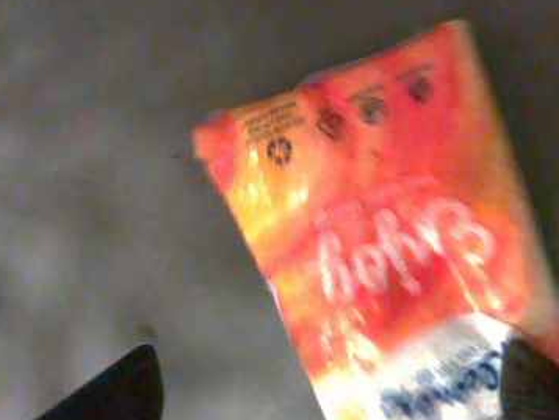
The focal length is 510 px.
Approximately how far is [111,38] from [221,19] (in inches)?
1.02

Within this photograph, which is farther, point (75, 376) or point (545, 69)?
point (75, 376)

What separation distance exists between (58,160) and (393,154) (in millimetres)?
86

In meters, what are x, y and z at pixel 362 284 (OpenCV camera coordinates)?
(0.015, 0.013, 0.088)

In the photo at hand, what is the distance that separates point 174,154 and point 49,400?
0.257ft

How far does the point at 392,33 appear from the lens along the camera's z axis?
104mm

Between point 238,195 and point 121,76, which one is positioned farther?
point 121,76

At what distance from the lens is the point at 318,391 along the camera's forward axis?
9.7cm

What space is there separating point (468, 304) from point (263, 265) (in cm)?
3.7

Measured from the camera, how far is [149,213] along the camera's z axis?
127 millimetres

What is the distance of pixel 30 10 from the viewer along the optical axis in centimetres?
12.0

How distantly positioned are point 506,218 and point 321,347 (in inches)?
1.58

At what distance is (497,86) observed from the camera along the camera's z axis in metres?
0.103

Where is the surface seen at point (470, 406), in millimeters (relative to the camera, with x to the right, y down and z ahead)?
(35, 36, 92)

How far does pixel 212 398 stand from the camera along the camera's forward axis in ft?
0.447

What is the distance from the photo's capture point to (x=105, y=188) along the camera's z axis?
12.8 centimetres

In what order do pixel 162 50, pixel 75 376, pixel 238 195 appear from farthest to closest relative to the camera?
pixel 75 376
pixel 162 50
pixel 238 195

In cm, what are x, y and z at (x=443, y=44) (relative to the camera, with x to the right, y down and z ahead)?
(2.6, -2.6, 7.6)

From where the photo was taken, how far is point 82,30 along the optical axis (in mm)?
119

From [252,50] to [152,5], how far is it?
24 millimetres

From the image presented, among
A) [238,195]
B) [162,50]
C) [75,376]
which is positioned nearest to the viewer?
[238,195]

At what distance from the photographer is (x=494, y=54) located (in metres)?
0.101

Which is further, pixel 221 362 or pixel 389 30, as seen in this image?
pixel 221 362
